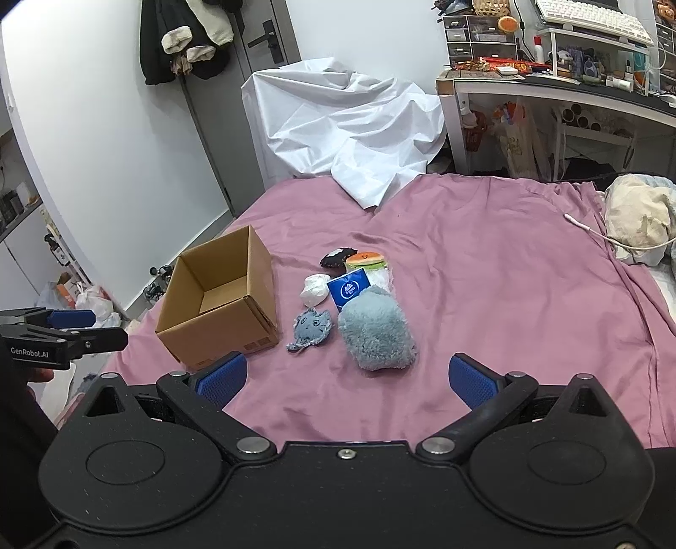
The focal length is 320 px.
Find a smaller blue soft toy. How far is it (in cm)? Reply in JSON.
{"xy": [311, 327], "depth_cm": 40.0}
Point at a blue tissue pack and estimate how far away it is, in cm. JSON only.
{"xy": [343, 288], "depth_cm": 39.5}
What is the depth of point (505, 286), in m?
0.398
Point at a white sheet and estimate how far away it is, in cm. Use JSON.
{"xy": [317, 117], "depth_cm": 89.4}
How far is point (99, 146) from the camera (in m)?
1.006
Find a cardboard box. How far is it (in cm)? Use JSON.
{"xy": [228, 284], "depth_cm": 55.9}
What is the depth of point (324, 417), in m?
0.313
